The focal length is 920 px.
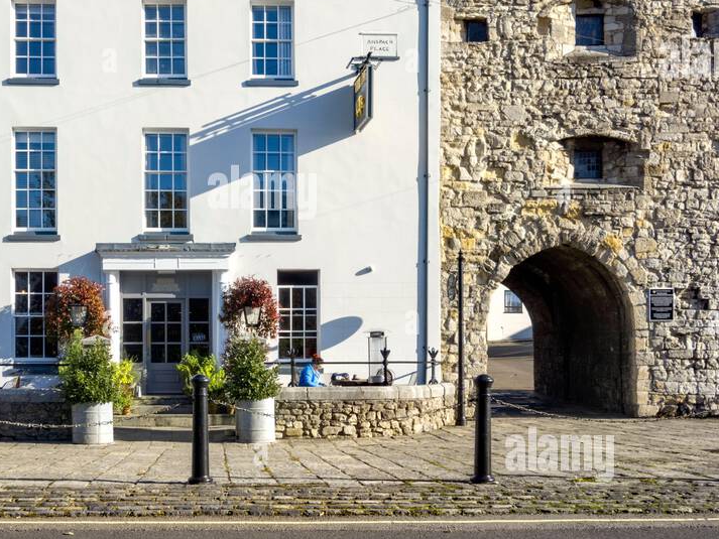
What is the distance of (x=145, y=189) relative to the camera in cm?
1774

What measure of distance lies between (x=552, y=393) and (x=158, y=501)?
1702cm

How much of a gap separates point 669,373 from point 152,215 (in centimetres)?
1080

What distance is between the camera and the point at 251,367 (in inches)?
538

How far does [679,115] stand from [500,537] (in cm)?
1355

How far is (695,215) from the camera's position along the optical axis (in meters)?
19.4

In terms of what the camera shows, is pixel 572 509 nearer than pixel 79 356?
Yes

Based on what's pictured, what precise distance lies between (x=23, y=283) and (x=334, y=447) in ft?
25.0

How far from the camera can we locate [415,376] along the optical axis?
18.4 meters

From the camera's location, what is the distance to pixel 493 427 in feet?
59.0

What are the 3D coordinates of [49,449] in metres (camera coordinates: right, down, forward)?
(-4.42, 2.59, 12.86)

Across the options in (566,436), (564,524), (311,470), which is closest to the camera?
(564,524)

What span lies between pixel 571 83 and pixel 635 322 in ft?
16.4

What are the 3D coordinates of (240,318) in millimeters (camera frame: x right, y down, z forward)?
(-2249, 932, 17242)

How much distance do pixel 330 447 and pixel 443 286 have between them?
6093 mm

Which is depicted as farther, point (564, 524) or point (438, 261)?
point (438, 261)

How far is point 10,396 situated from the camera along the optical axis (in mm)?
13994

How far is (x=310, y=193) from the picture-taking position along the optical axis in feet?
59.4

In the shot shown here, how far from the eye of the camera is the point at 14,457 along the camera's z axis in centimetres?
1199

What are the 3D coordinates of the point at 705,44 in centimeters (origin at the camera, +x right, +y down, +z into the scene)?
(698, -459, 1942)

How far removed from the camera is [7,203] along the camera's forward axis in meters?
17.2

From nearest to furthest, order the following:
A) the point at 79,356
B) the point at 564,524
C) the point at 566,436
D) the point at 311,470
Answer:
1. the point at 564,524
2. the point at 311,470
3. the point at 79,356
4. the point at 566,436

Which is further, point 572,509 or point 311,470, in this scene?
point 311,470
